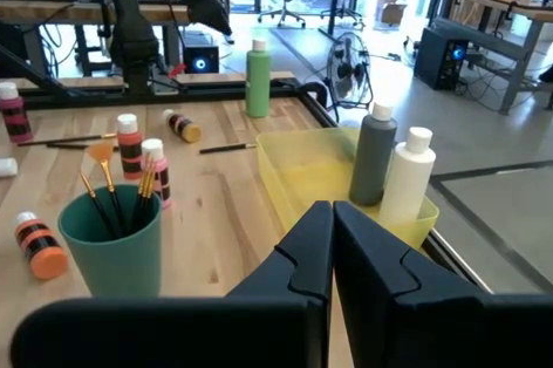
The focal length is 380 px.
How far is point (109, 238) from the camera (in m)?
0.38
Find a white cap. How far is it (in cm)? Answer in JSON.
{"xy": [127, 118], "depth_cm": 55.4}
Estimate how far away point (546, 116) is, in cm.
318.9
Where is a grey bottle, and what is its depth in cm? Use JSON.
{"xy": [374, 150], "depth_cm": 53.1}
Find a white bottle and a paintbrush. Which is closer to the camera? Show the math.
White bottle: at (414, 157), depth ≈ 45.1 cm
Paintbrush: at (90, 191), depth ≈ 36.3 cm
Comparison: 36.3 < 45.1
Closer: paintbrush
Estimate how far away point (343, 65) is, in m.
2.73
